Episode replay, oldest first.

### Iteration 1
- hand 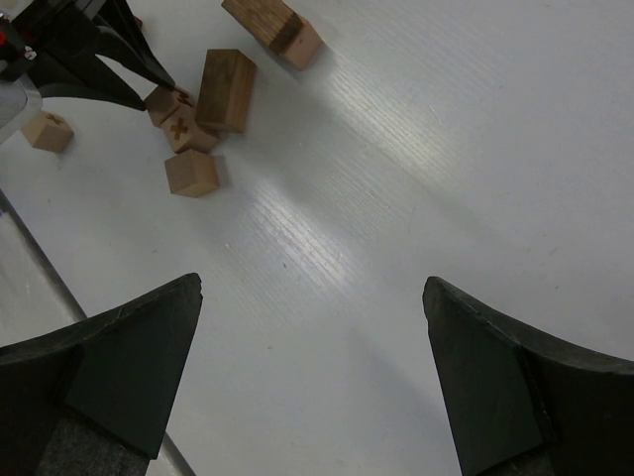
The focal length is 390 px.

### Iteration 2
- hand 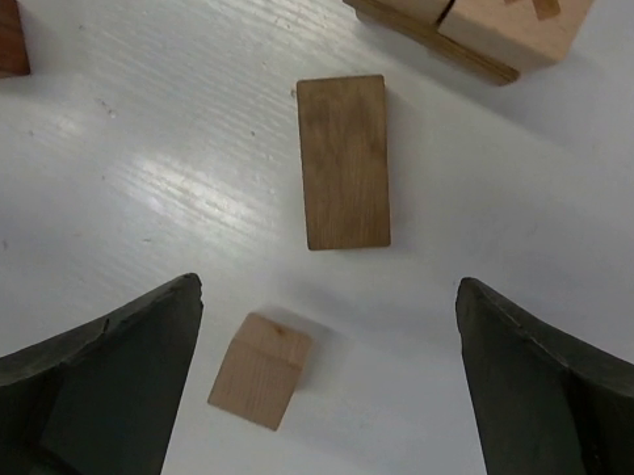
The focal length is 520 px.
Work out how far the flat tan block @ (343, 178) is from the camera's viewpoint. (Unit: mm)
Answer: 179 millimeters
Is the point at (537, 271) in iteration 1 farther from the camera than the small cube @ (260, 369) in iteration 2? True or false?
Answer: True
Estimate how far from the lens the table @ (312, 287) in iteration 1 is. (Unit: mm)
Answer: 305 millimeters
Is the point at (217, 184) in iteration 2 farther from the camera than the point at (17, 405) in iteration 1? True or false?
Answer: True
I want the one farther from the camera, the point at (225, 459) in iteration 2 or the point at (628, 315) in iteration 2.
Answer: The point at (225, 459) in iteration 2
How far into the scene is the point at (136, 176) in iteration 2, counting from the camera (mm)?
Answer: 217 millimeters
